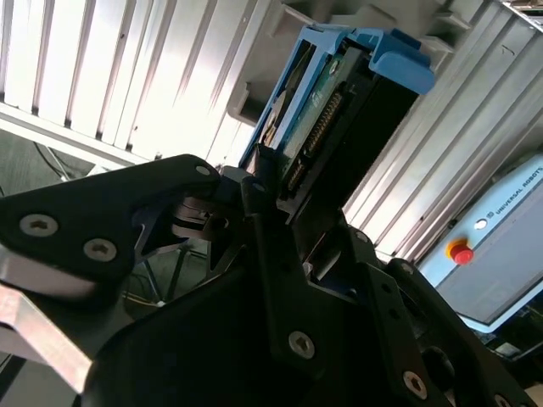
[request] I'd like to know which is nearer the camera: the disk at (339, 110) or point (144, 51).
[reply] That would be the disk at (339, 110).
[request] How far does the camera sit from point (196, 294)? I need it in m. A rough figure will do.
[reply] Estimated at 0.07 metres.
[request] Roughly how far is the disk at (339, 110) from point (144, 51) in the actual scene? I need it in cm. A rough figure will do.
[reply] ~37 centimetres
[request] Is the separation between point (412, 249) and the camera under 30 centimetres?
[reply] no
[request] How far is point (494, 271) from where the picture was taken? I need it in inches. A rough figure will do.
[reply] Depth: 21 inches.
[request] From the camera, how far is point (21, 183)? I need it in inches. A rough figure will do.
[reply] The depth is 54 inches.
